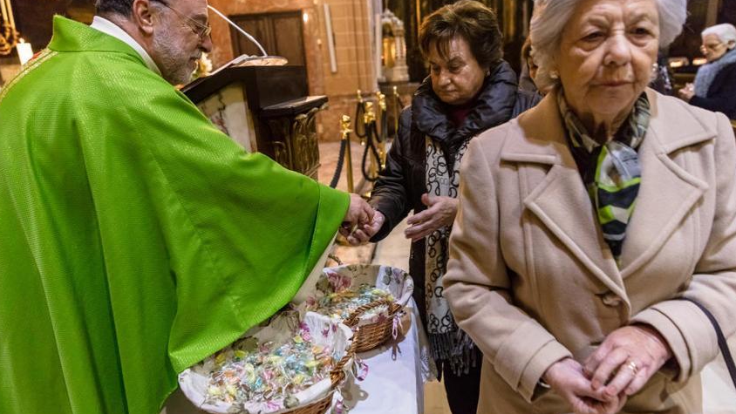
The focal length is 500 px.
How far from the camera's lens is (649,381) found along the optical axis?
1109 millimetres

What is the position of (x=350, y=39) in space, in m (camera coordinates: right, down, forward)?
(-0.35, -3.30, 9.90)

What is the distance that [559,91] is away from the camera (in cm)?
119

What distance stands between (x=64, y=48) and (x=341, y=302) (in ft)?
3.87

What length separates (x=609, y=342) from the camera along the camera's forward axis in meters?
1.04

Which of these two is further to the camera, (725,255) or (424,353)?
(424,353)

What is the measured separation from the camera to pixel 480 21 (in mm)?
1782

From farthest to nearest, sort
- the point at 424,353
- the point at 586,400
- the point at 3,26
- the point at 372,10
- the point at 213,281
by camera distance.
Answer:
1. the point at 372,10
2. the point at 3,26
3. the point at 424,353
4. the point at 213,281
5. the point at 586,400

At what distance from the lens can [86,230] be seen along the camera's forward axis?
137cm

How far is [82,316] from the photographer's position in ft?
4.54

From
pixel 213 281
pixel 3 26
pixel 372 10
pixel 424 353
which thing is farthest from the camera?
pixel 372 10

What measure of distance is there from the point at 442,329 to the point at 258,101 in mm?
1394

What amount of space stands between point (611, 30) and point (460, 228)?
1.77ft

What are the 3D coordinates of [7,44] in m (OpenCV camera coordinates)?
(-4.35, -1.96, 6.09)

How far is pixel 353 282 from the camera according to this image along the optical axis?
1.97 meters

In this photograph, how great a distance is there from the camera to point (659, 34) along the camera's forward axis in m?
1.10

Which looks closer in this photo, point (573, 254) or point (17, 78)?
point (573, 254)

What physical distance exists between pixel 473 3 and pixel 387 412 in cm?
142

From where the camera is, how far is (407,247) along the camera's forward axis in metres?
5.31

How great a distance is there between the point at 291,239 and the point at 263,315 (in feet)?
0.73

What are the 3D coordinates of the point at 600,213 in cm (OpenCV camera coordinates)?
(50, 2, 107)

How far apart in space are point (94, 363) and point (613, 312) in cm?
136

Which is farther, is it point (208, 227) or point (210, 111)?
point (210, 111)
